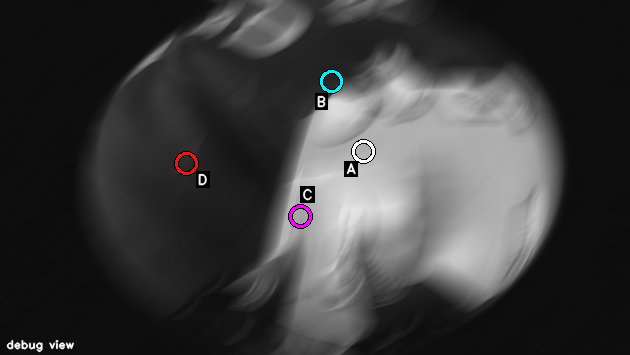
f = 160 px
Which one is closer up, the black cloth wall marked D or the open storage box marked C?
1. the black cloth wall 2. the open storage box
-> 2
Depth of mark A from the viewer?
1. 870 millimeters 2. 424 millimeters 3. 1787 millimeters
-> 2
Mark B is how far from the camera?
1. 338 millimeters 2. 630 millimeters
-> 2
